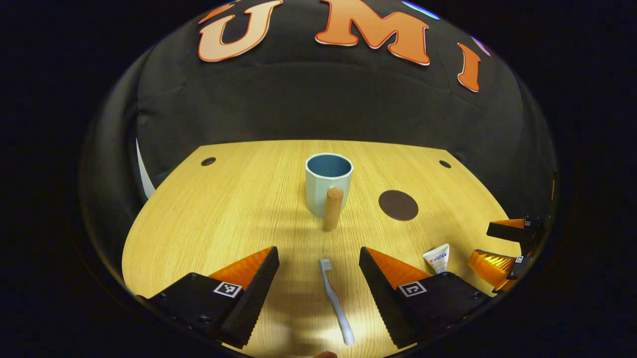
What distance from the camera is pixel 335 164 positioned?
0.959ft

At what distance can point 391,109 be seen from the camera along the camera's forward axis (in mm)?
444

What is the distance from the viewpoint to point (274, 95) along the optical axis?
39.9 cm

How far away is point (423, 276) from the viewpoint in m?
0.073

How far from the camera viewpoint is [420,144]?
1.823 ft

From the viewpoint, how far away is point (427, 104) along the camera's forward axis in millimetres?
400

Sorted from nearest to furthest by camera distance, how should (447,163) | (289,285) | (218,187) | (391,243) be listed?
(289,285), (391,243), (218,187), (447,163)

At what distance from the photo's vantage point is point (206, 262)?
194mm

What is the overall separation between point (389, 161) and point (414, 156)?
0.134m

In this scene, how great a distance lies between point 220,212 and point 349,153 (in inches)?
16.13

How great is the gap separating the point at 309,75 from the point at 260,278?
0.497 m

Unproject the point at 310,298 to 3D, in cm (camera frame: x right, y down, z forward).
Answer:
(-1.1, 18.9, 16.8)

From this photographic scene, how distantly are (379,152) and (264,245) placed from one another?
46.8 cm

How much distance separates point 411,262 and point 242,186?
0.405 meters

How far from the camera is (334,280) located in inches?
7.59

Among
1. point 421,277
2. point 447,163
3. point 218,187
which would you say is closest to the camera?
point 421,277

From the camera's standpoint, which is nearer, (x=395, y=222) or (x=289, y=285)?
(x=289, y=285)

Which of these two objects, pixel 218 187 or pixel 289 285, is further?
pixel 218 187

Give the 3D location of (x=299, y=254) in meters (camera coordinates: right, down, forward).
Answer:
(-0.029, 0.133, 0.229)

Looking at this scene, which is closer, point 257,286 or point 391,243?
point 257,286

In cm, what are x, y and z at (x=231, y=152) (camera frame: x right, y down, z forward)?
(-30.4, -11.6, 49.7)

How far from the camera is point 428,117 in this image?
0.443m

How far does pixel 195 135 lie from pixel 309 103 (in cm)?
47.0
